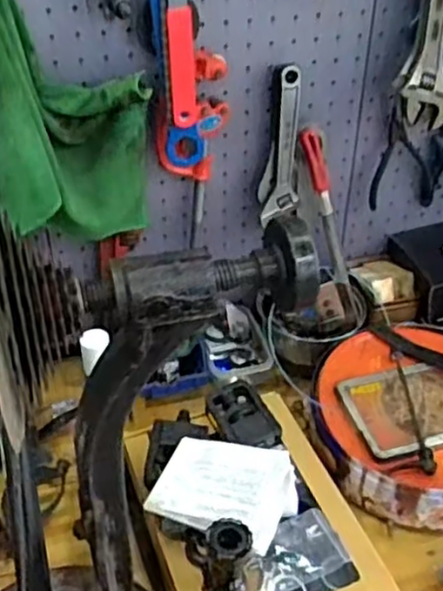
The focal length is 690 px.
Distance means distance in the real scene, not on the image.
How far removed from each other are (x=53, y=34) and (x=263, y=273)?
0.524 metres

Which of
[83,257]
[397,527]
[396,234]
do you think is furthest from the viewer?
[396,234]

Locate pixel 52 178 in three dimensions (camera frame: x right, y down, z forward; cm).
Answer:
(-19.5, -13.5, 79.1)

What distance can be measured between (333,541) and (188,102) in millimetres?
533

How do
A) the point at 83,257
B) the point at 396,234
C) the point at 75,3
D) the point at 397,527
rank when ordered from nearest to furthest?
the point at 75,3, the point at 397,527, the point at 83,257, the point at 396,234

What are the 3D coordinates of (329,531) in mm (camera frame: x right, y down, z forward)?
(120, 263, 778)

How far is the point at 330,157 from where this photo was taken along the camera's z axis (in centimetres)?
99.2

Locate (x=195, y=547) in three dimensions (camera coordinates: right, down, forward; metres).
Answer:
(-0.029, 0.277, 0.766)

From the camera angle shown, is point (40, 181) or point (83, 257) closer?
point (40, 181)

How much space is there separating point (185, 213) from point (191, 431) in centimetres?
31.1

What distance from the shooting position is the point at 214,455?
814 mm

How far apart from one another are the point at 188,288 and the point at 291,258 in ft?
0.205

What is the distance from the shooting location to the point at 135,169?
0.860 m

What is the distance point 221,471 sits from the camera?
2.599 feet

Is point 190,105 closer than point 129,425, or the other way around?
point 190,105

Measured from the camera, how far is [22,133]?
29.43 inches

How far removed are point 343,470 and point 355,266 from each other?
37.2 cm

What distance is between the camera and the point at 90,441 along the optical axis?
18.22 inches

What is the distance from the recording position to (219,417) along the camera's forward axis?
908 mm

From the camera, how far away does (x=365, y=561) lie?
76.4cm

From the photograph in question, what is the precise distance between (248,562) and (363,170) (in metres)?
0.575

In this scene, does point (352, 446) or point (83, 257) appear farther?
point (83, 257)

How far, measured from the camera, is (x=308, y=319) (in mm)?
1031
